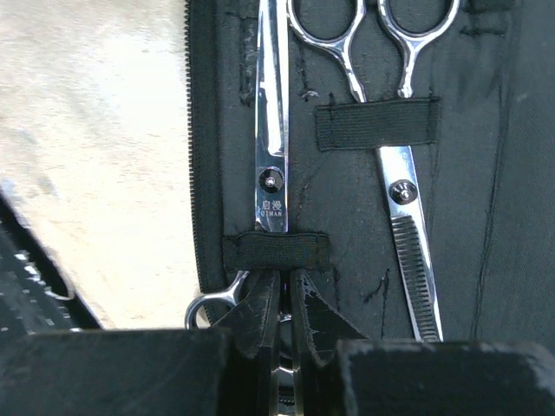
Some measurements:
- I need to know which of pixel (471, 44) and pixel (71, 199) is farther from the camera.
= pixel (71, 199)
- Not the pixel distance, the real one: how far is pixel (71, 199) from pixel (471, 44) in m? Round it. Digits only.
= 0.16
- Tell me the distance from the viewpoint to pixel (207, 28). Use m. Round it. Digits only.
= 0.13
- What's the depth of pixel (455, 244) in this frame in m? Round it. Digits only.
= 0.14
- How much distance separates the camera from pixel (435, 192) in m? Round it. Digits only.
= 0.13
